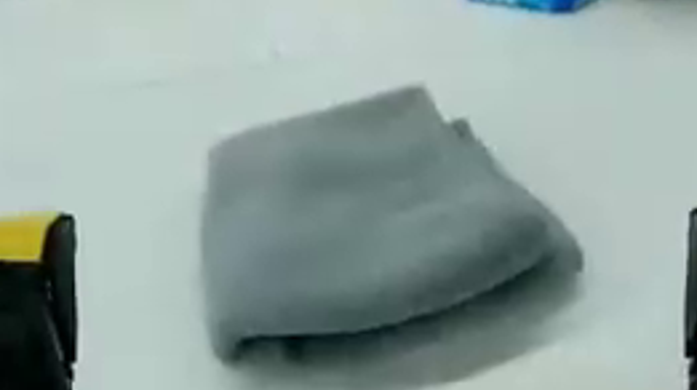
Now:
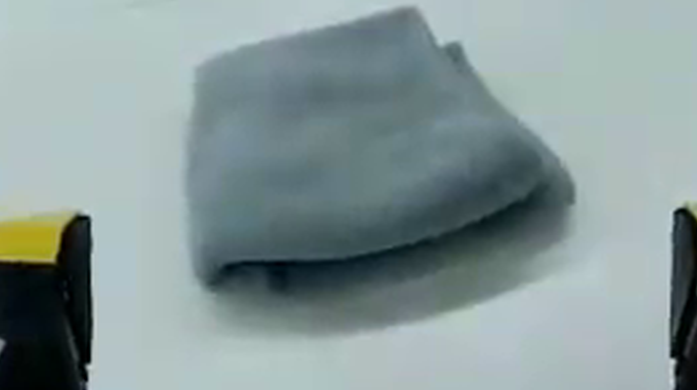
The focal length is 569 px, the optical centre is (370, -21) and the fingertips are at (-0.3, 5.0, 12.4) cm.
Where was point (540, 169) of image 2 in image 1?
[547, 240]
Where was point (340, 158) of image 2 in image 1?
[353, 233]
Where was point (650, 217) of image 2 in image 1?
[656, 284]
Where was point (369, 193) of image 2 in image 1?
[383, 267]
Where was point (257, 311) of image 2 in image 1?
[275, 382]
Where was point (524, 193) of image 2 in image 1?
[532, 263]
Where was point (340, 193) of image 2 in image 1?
[354, 267]
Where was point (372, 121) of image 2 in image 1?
[384, 196]
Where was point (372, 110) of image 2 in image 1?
[383, 186]
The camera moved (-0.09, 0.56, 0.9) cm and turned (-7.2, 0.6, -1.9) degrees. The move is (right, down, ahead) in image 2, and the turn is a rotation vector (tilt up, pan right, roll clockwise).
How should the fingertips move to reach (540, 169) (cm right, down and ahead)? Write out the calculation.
Same point in image 1: (547, 240)
Lens distortion: too large to triangulate
Depth: about 24.5 cm
Right of the camera: about 7.9 cm
Down from the camera: about 8.8 cm
From the fingertips = (right, down, depth) - fingertips = (7.9, 8.8, 24.5) - (-0.3, 5.0, 12.4) = (8.2, 3.8, 12.1) cm
If I closed now, would that point be between the fingertips? no
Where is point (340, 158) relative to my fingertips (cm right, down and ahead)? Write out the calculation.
Same point in image 1: (353, 233)
Lens distortion: too large to triangulate
Depth: about 26.1 cm
Right of the camera: about -1.5 cm
Down from the camera: about 8.5 cm
From the fingertips = (right, down, depth) - fingertips = (-1.5, 8.5, 26.1) - (-0.3, 5.0, 12.4) = (-1.2, 3.5, 13.7) cm
If I closed now, would that point be between the fingertips? no
